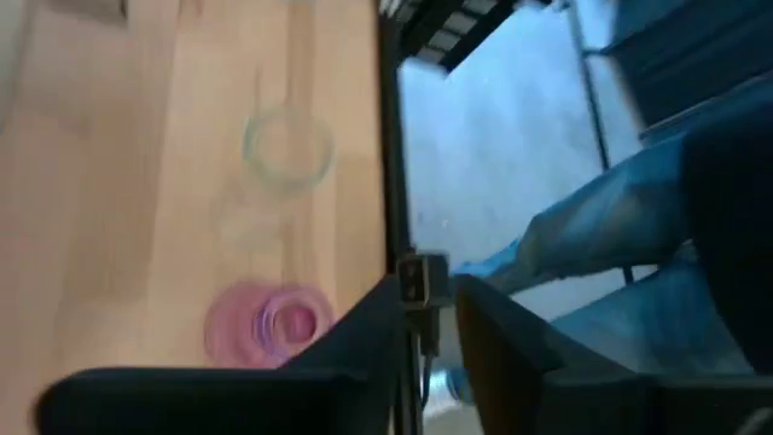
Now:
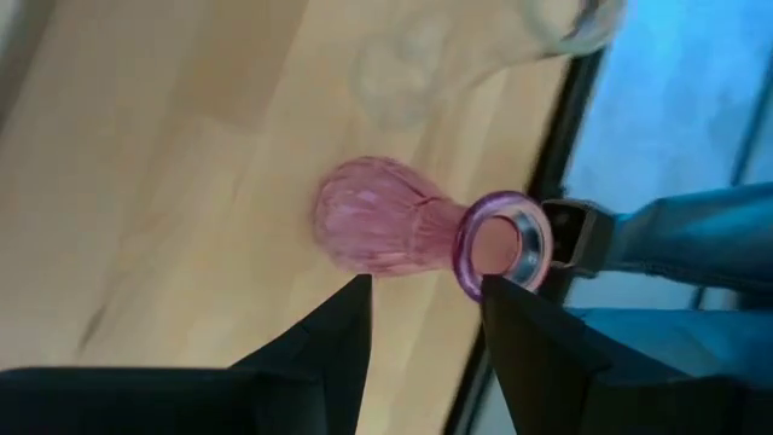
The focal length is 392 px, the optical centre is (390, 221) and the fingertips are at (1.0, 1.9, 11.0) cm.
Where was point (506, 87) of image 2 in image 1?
[338, 183]
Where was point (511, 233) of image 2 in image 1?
[295, 315]
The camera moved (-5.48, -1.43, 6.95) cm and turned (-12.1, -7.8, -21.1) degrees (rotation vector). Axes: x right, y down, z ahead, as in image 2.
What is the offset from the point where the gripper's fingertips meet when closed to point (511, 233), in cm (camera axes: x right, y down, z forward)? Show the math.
In image 1: (295, 315)
Lens distortion: small
Without the rotation = (295, 315) rotated by (12.1, 7.8, 21.1) degrees = (339, 202)
Disparity in x = 339 - 511 = -172 px
Pixels from centre = 339 - 390 = -51 px
Depth = (focal length * move right - pixels from centre * move ahead) / disparity = (392 * (-5.48) - (-51) * 6.95) / (-172) = (-2148.16 - (-354.45)) / (-172) = -1793.71 / (-172) = 10.4 cm
Right of the camera = (x - centre x) * depth / focal length = (511 - 390) * 10.4 / 392 = 3.2 cm
Down from the camera = (y - centre y) * depth / focal length = (233 - 221) * 10.4 / 392 = 0.3 cm
Offset = (right, down, depth) - fingertips = (3.2, 0.3, 10.4) - (1.0, 1.9, 11.0) = (2.2, -1.6, -0.6) cm
Would the fingertips close on that exact spot? maybe
